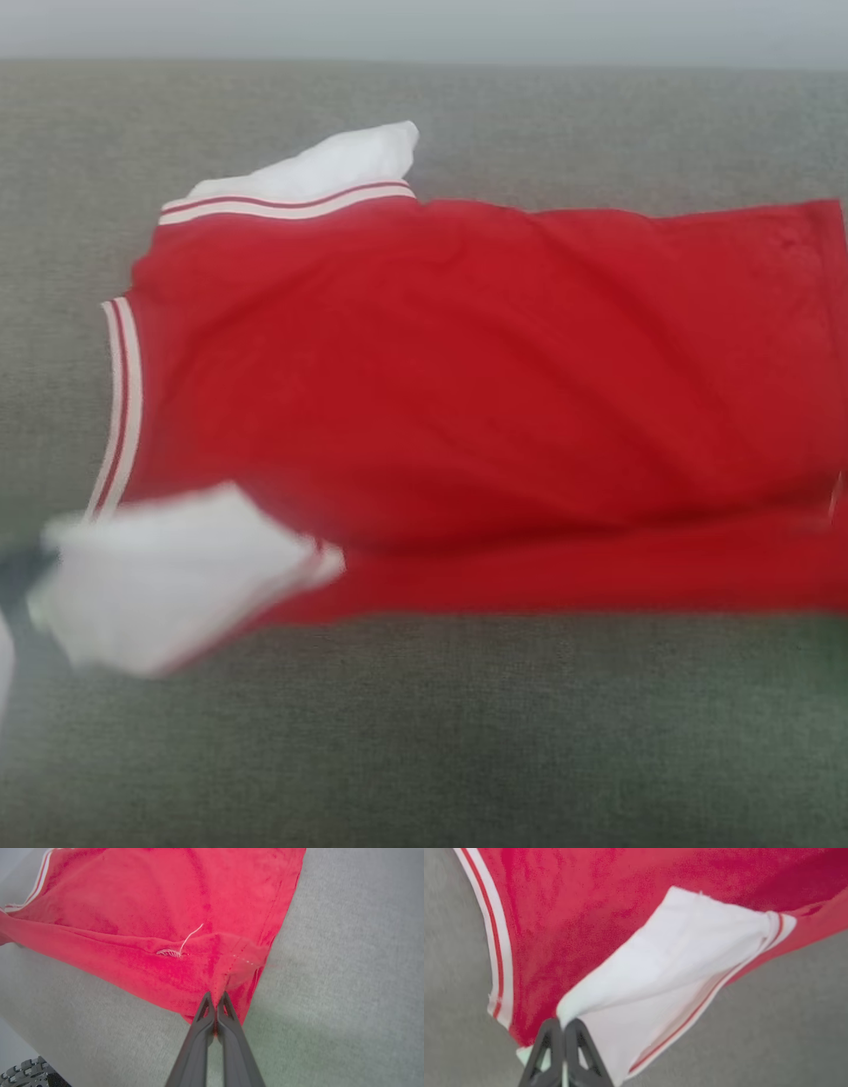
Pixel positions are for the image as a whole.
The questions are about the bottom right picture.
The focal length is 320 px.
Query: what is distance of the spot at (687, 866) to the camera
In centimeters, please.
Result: About 25.9 cm
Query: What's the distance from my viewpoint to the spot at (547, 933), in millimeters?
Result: About 233 mm
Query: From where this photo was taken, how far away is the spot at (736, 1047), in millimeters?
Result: About 267 mm
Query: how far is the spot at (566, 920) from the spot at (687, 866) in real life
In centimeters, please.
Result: About 10.0 cm
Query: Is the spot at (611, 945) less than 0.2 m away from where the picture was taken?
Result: No
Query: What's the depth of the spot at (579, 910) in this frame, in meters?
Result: About 0.238 m
